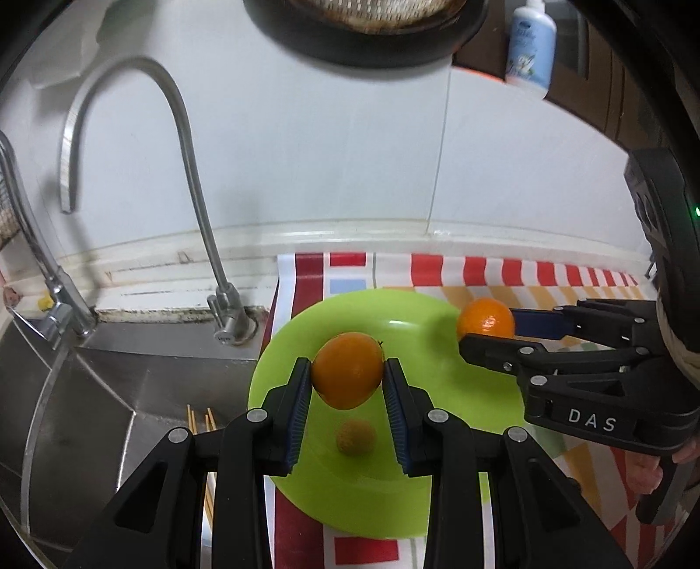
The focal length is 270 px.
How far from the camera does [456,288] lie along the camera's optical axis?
306mm

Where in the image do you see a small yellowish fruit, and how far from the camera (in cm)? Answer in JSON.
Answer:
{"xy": [355, 437], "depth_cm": 15.6}

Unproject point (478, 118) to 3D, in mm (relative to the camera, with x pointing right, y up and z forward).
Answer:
(139, 190, 214)

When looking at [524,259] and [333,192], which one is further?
[524,259]

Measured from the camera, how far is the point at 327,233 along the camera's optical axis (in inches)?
11.82

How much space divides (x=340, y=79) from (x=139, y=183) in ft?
0.84

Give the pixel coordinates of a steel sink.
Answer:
(109, 394)

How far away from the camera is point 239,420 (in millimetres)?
74

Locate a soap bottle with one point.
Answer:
(530,44)

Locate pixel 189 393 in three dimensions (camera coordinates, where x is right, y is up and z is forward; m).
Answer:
(-0.206, -0.126, 0.292)

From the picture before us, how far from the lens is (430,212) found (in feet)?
0.97

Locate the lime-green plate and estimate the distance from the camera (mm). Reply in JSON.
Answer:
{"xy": [419, 494], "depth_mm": 138}

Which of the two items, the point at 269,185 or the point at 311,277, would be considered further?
the point at 311,277

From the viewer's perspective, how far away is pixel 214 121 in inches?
7.95

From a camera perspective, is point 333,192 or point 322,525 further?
point 333,192

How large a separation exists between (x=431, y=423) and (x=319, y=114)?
260 millimetres

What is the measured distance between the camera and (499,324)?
14.4 cm

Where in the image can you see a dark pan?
(372, 26)

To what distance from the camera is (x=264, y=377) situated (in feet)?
0.64

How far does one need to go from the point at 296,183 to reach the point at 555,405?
0.28m

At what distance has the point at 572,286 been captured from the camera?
1.047ft

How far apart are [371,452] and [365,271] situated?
0.658 feet
